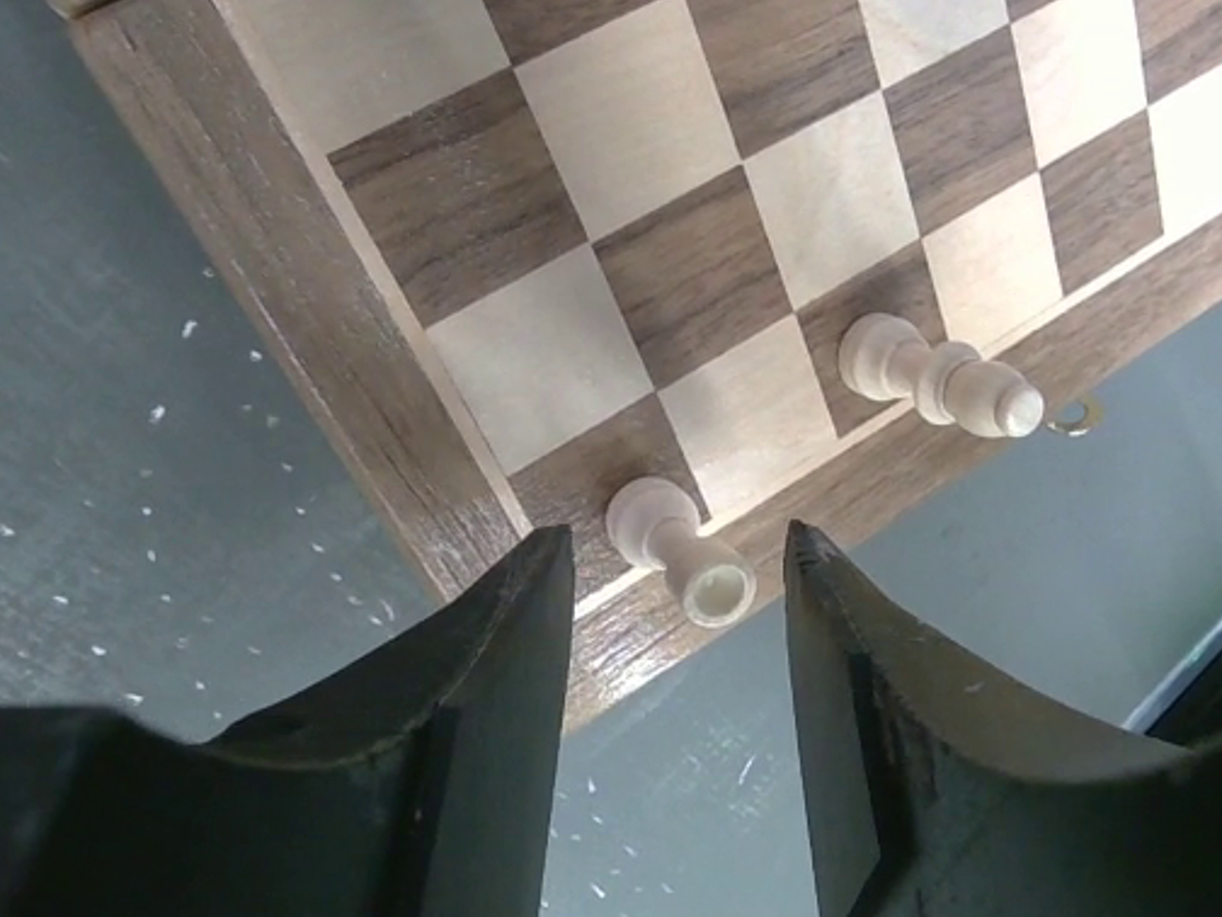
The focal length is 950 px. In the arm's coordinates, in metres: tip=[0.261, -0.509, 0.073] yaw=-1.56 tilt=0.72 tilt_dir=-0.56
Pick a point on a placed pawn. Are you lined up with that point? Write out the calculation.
Placed pawn: at (653, 517)
Where the gripper would land if lowered straight down: (618, 500)
Offset right in the picture ≈ 0.005 m
Offset up in the picture ≈ -0.003 m
Picture right, in the arm's axes = (cos(yaw), sin(yaw)) = (cos(-1.56), sin(-1.56)) = (0.011, -1.000)
Picture up, in the arm's axes = (-sin(yaw), cos(yaw)) = (1.000, 0.011)
Move = offset right × picture right + offset up × picture up = 0.005 × (0.011, -1.000) + (-0.003) × (1.000, 0.011) = (-0.003, -0.005) m
Goal = tip + move = (0.261, -0.509) + (-0.003, -0.005) = (0.258, -0.514) m
Distance to move = √((-0.003)² + (-0.005)²) = 0.006 m
Lined up (within 0.02 m)? 0.006 < 0.02, so yes
